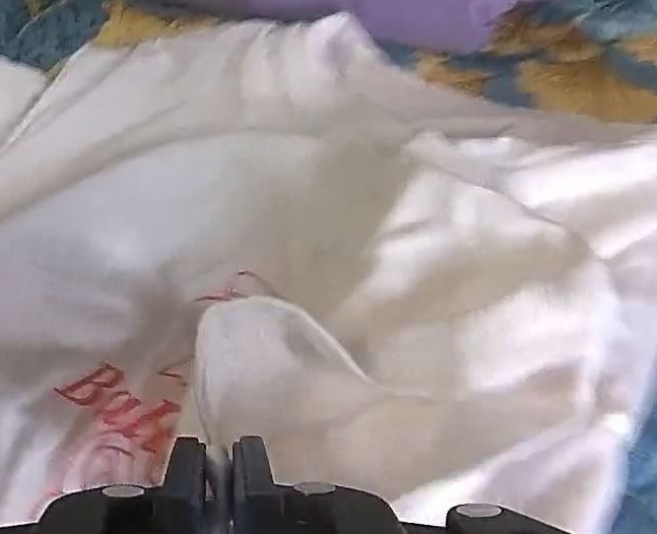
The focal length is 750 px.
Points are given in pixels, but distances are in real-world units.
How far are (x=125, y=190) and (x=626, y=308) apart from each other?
0.591 feet

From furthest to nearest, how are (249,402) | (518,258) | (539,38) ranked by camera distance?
(539,38) → (518,258) → (249,402)

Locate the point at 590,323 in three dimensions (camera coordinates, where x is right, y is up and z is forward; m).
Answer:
(0.073, -0.015, 0.199)

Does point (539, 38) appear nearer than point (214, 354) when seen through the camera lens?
No

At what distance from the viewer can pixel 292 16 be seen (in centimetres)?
34.5

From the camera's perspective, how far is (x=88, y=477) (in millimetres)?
217

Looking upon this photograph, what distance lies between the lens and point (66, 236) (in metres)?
0.269

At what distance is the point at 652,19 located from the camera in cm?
31.9

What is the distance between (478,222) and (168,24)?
23.0 cm

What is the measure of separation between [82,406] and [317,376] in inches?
4.33

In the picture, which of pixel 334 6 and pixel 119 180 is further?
pixel 334 6

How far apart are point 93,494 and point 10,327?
0.187 metres

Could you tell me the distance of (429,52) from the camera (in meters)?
0.317

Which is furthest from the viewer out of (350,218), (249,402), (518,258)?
(350,218)

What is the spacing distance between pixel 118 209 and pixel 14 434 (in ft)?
0.299

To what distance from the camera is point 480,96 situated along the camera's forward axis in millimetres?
295

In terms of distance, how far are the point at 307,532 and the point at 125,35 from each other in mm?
354

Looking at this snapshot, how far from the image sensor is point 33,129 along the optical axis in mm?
314

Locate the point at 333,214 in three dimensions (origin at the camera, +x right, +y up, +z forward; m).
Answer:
(0.002, 0.018, 0.259)

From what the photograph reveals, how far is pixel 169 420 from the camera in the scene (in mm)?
226

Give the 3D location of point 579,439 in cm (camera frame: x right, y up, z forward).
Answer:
(6.4, -4.3, 18.1)

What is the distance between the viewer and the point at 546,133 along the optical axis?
0.258m

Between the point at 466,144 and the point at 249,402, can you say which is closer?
the point at 249,402
